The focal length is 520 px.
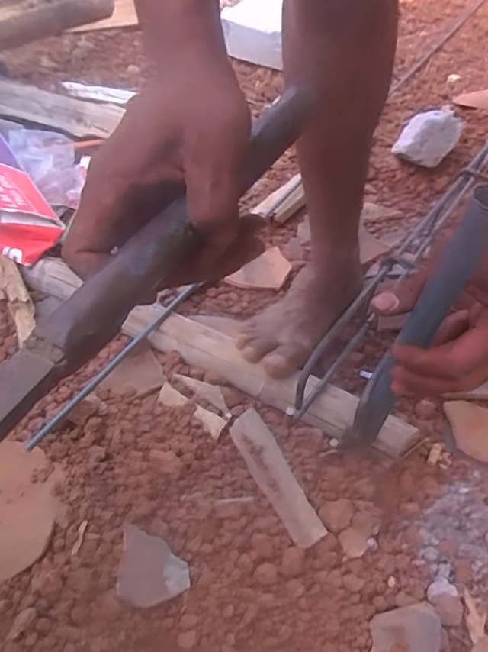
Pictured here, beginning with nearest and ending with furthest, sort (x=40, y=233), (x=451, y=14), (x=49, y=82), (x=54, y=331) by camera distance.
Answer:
(x=54, y=331)
(x=40, y=233)
(x=49, y=82)
(x=451, y=14)

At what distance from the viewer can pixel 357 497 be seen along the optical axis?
1.659 ft

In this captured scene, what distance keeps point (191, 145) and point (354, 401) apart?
0.364 metres

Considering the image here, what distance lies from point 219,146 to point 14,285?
0.465m

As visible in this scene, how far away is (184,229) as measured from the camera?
25.3 centimetres

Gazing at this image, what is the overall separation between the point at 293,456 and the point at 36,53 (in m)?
1.037

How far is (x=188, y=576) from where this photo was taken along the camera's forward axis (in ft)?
1.474

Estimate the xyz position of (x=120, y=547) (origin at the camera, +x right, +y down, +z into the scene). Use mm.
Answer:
(-108, 194, 454)

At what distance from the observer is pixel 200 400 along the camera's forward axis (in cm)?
55.6

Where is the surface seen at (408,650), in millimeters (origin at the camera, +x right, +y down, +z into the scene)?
(131, 258, 411)

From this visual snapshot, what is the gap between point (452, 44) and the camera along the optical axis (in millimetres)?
1227

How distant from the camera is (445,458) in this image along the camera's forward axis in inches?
21.43

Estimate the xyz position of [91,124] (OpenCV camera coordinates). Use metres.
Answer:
(-0.274, -0.362, 0.926)

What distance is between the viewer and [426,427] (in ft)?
1.899

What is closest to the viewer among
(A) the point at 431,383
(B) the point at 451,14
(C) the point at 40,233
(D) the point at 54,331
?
(D) the point at 54,331

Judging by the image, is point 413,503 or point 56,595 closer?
point 56,595

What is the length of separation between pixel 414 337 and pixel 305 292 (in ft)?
0.905

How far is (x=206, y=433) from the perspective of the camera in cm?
53.6

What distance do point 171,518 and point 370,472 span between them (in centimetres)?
20.4

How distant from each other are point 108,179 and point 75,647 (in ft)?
1.188

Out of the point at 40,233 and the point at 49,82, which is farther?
the point at 49,82

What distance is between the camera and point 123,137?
9.54 inches

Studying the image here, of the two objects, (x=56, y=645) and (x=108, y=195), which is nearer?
(x=108, y=195)
